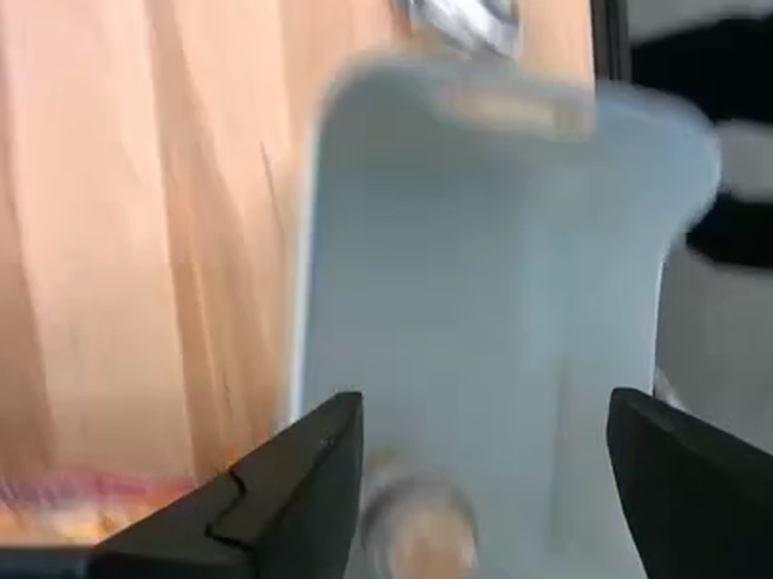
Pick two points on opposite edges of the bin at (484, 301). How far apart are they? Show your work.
Physical size ~ 13.5 cm
Edges: (298, 339), (654, 379)
Apparent size = sqrt((654 - 298)**2 + (379 - 339)**2) = 358 px
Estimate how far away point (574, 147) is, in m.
0.231
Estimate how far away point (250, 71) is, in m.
0.227
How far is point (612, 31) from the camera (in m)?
0.285
